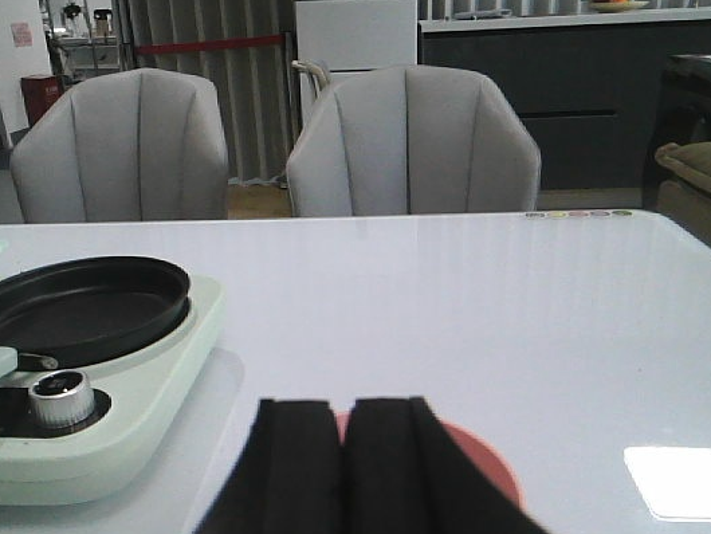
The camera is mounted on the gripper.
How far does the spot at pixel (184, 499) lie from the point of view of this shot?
The spot at pixel (184, 499) sits 39.7 centimetres from the camera.
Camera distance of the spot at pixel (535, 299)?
Along the camera's viewing axis, the spot at pixel (535, 299) is 65.6 centimetres out.
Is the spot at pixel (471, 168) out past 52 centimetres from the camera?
Yes.
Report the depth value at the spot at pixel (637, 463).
The depth of the spot at pixel (637, 463) is 42.4 centimetres.
